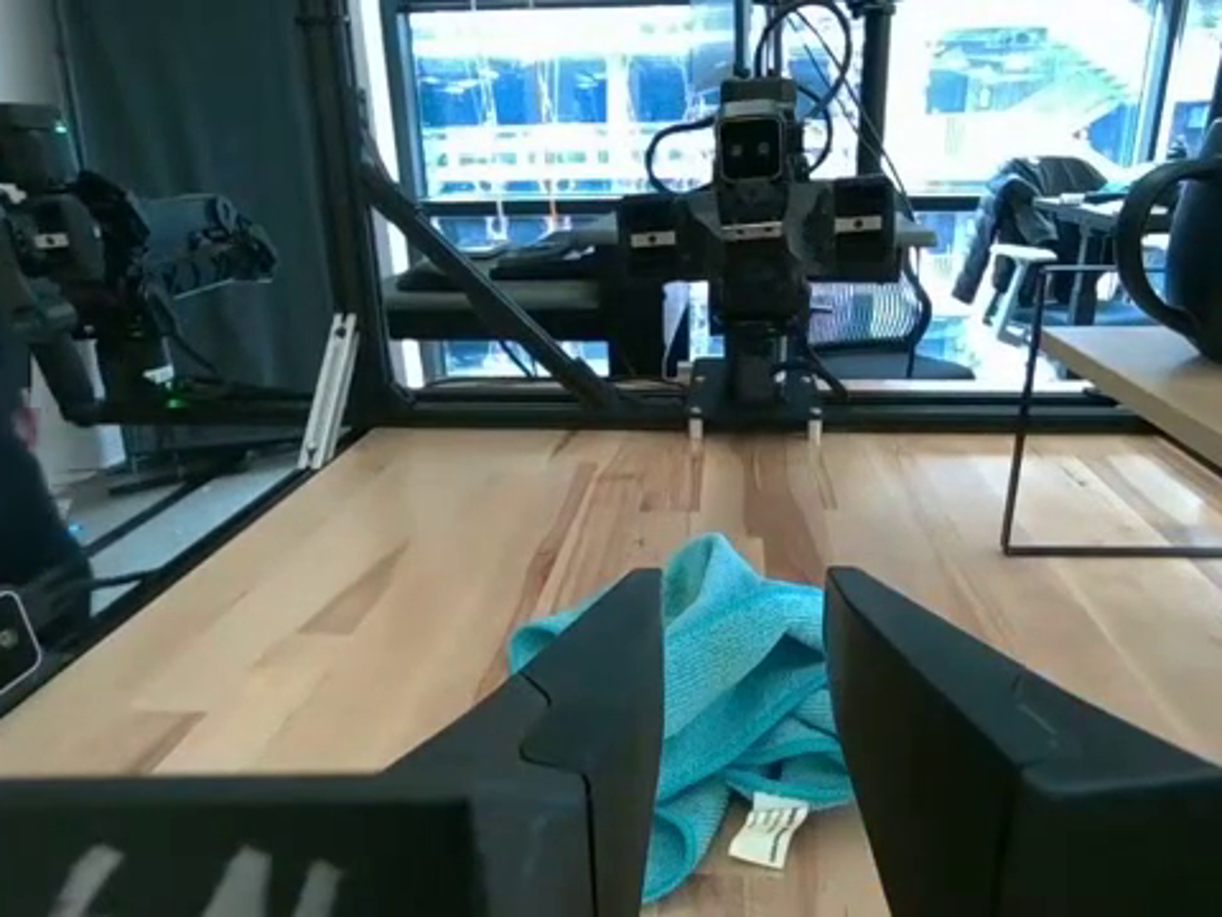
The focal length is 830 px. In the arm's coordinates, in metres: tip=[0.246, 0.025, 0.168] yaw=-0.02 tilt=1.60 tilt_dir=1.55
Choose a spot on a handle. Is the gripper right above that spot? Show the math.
Handle: at (1195, 169)
Going straight down, the gripper lands: below the image
Offset right in the image ≈ 0.214 m
Offset up in the image ≈ 0.278 m
Image right, in the arm's axes = (cos(yaw), sin(yaw)) = (cos(-0.02), sin(-0.02)) = (1.000, -0.020)
Image up, in the arm's axes = (-sin(yaw), cos(yaw)) = (0.020, 1.000)
Move = offset right × image right + offset up × image up = 0.214 × (1.000, -0.020) + 0.278 × (0.020, 1.000) = (0.220, 0.274) m
New position = tip + move = (0.246, 0.025) + (0.220, 0.274) = (0.466, 0.299) m
Length of the move = √(0.220² + 0.274²) = 0.351 m
Lined up (within 0.02 m)? 0.351 ≥ 0.02, so no
